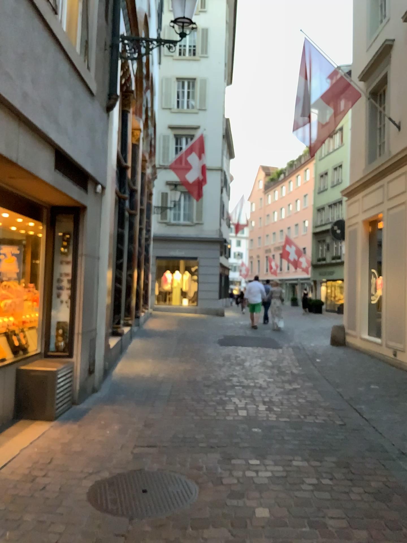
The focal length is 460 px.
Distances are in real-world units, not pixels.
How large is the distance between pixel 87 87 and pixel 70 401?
133 inches

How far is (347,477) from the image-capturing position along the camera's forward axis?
10.5ft

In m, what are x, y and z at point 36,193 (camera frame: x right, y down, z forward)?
(-1.59, -0.69, 4.36)

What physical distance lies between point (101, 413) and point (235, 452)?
158cm

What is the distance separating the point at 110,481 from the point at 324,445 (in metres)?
1.79

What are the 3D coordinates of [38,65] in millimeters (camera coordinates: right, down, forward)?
(-1268, -1540, 3512)

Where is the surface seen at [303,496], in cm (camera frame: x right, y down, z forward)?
(64, 147, 290)

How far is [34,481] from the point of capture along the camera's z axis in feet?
9.93

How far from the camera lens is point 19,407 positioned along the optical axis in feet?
14.4

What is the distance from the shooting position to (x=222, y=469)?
3311 millimetres

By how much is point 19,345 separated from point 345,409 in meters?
3.47

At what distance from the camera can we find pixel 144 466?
335 cm

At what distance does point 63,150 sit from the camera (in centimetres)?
417

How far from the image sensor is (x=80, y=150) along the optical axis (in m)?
4.66

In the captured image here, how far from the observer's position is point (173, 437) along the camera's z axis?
156 inches

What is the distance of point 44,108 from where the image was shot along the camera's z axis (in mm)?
3656
